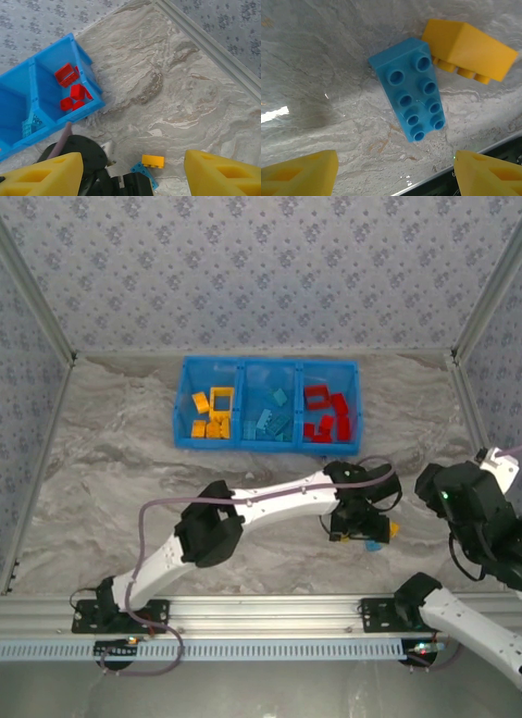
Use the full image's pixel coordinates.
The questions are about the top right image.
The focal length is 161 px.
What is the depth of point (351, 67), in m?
0.095
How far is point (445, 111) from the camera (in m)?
0.142
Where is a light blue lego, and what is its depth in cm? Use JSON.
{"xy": [412, 94], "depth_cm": 9.6}
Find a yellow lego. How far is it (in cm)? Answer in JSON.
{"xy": [469, 49], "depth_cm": 7.9}
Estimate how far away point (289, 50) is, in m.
0.080
